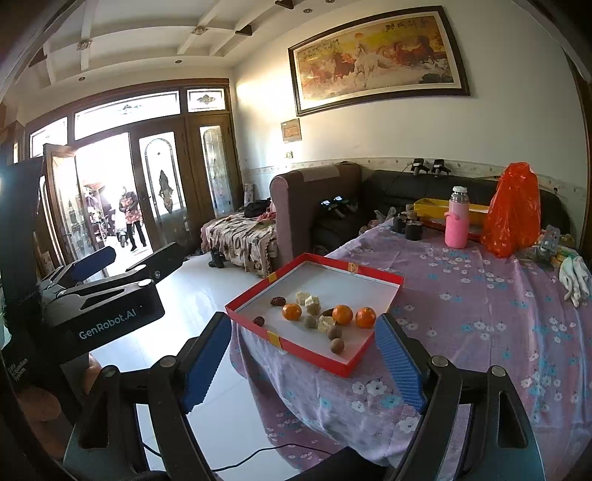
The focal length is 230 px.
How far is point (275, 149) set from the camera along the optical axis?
285.8 centimetres

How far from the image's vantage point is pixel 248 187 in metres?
3.451

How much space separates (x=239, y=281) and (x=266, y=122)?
2.208 metres

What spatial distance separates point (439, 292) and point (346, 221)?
1.306 m

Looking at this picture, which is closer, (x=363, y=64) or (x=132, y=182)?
(x=363, y=64)

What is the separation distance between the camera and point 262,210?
111.51 inches

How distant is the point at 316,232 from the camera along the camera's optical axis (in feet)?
5.762

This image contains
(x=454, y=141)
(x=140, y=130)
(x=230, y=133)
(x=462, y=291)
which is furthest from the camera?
(x=230, y=133)

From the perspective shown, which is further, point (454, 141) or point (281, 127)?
point (281, 127)

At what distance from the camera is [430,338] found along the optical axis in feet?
1.040

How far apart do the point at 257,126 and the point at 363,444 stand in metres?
3.503

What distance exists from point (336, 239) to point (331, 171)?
61.5 cm

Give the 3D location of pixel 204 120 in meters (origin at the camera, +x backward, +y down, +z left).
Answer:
(-2.767, -2.016, 1.465)

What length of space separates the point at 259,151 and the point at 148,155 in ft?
5.302

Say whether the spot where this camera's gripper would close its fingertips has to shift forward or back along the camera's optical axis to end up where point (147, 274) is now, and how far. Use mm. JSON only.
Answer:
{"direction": "back", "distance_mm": 19}

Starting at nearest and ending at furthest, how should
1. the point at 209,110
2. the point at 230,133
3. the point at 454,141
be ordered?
the point at 454,141
the point at 209,110
the point at 230,133

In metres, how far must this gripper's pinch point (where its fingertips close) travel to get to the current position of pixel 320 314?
0.281

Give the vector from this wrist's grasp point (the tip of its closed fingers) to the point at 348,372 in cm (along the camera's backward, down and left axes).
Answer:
(-14.4, 12.1, -6.1)

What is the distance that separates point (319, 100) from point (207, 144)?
1816 millimetres

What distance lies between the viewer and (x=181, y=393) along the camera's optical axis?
0.064m

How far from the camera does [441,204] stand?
81.5cm

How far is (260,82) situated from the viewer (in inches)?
99.82

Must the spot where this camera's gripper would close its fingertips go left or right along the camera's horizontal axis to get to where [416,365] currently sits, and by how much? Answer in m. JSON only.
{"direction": "right", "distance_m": 0.044}

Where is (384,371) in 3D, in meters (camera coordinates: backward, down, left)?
(-0.272, 0.162, -0.115)

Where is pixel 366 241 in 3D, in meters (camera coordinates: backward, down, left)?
(-0.682, -0.041, -0.197)

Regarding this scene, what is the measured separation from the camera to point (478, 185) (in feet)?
4.276

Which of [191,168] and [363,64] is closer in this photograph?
[363,64]
